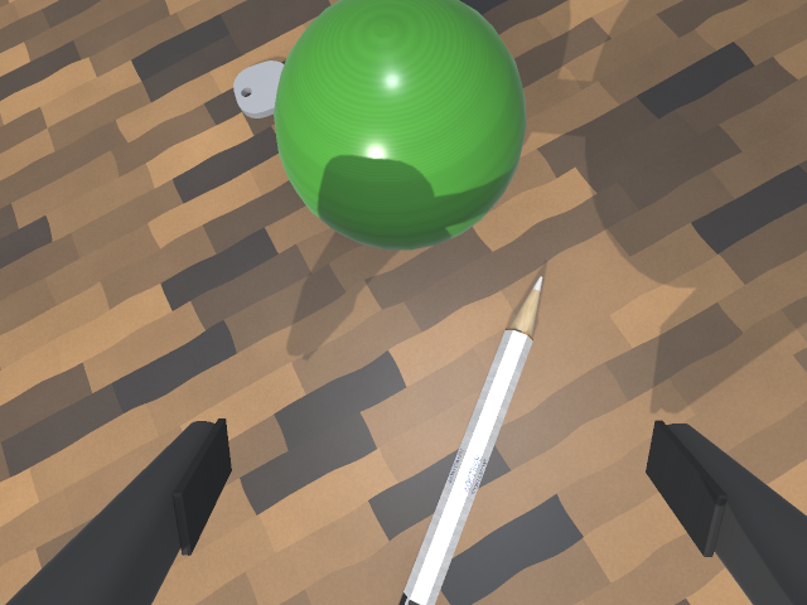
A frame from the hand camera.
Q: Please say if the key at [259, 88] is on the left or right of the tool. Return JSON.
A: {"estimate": "left"}
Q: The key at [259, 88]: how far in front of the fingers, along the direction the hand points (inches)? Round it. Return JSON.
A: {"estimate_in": 4}
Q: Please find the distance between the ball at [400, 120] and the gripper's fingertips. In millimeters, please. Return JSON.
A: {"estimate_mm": 76}
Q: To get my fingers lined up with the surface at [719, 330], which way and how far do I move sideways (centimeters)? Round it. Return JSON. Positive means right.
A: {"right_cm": 8}
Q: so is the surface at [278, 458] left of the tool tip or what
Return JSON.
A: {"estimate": true}
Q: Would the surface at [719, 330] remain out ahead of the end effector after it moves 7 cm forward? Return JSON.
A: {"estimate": false}
